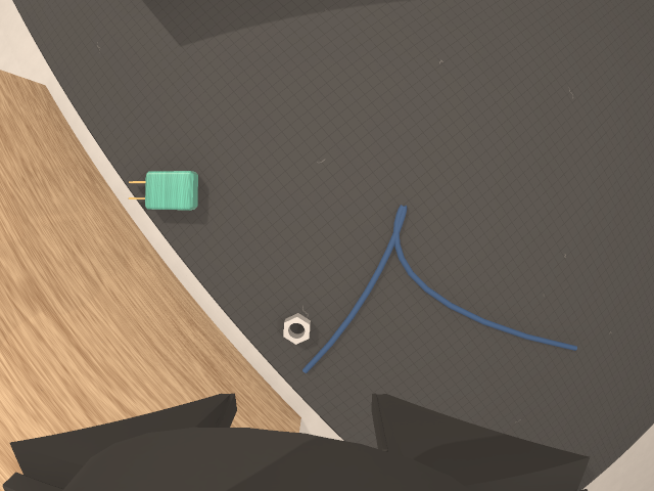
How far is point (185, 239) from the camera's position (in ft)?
0.928

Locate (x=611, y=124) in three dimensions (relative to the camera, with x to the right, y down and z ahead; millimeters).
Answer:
(257, -109, 266)

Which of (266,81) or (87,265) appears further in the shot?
(87,265)

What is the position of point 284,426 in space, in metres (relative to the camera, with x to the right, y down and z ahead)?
(-0.114, 0.490, 0.957)

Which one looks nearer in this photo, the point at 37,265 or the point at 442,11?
the point at 442,11

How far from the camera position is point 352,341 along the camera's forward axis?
0.956 feet

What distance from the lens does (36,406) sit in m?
0.381

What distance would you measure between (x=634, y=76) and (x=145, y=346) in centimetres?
88.1

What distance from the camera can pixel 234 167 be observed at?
276mm

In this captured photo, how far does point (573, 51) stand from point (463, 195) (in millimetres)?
177

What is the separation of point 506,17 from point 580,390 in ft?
1.138

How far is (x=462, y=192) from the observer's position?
27.6 cm

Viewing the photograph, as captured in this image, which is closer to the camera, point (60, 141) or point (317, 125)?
point (317, 125)

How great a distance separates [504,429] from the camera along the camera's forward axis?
0.991 feet

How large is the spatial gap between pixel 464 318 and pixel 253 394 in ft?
2.621

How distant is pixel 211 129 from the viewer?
0.893ft

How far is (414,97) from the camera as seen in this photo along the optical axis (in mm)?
268
